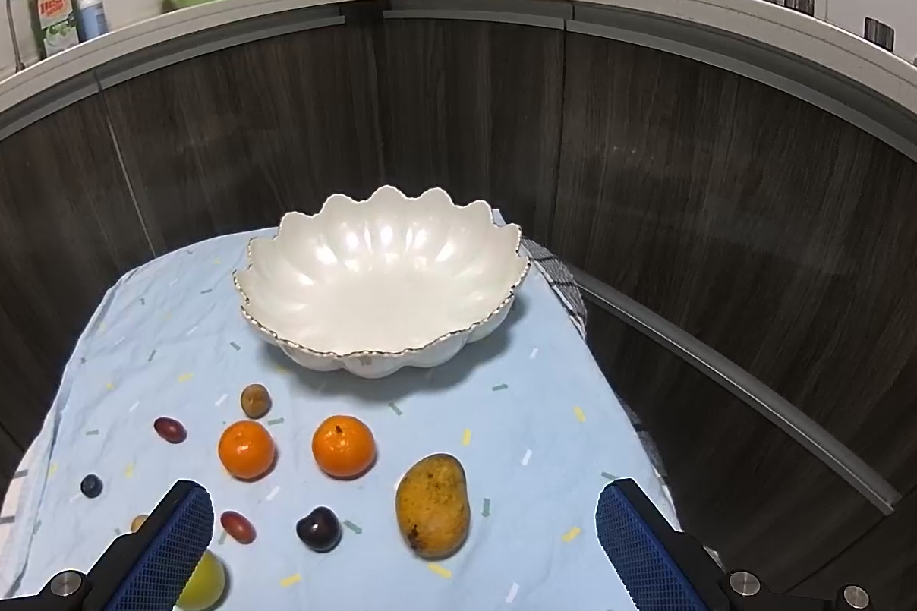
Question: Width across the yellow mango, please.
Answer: Around 4.8 cm.

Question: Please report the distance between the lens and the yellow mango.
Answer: Around 28.5 cm.

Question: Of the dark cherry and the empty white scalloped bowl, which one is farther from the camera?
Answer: The empty white scalloped bowl.

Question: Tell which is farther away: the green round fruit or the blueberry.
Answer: The blueberry.

